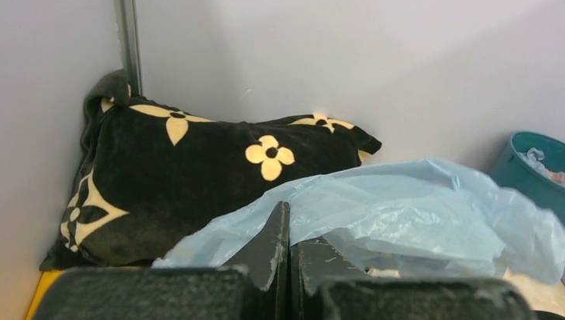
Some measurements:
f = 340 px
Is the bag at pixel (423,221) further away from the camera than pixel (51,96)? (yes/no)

no

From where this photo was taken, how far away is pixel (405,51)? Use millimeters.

759 millimeters from the camera.

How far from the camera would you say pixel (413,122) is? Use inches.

Maybe 34.5 inches.

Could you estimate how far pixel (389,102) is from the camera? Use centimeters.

It's 84.2 centimeters away.

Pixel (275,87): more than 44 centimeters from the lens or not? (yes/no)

yes

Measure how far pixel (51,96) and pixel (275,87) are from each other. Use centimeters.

I'd say 46.0 centimeters.

